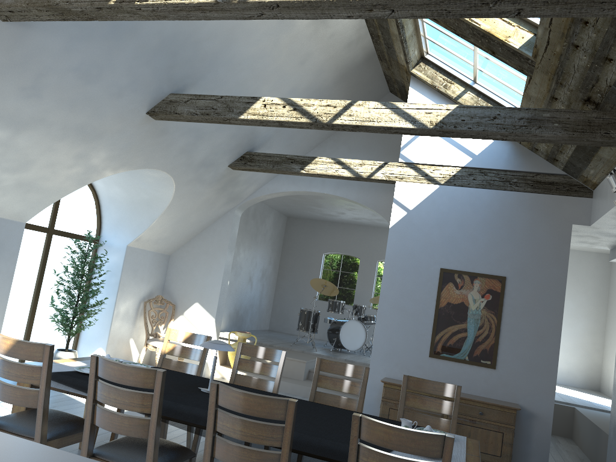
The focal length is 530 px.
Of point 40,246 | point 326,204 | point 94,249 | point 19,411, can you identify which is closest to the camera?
point 19,411

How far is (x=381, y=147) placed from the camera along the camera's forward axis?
811 cm

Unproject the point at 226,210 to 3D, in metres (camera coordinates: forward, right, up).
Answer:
(8.58, -1.31, 0.33)

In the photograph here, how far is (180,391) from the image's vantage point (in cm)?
358

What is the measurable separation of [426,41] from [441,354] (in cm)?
369

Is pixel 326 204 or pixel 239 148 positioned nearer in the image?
pixel 239 148

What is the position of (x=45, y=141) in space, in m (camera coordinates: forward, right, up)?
(5.08, -2.50, 0.85)

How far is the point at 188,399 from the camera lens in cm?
340

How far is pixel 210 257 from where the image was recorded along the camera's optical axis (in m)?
8.64

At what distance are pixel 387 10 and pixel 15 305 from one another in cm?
592

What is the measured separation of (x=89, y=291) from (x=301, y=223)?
7250mm

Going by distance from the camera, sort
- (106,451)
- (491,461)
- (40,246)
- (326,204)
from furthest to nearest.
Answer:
(326,204) → (40,246) → (491,461) → (106,451)

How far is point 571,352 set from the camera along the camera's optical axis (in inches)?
453

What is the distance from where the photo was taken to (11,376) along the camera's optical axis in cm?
309

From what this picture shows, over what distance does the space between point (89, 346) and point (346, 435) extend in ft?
18.5

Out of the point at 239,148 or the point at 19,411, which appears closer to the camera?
the point at 19,411

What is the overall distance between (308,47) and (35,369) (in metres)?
4.48

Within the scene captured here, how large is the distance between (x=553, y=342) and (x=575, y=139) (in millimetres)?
2538

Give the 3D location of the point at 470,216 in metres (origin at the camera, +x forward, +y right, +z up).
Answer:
(6.32, 1.93, 0.17)

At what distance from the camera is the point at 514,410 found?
556 cm

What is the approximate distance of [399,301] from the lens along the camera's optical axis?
641 centimetres

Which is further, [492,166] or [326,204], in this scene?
[326,204]

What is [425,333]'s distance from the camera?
626 centimetres
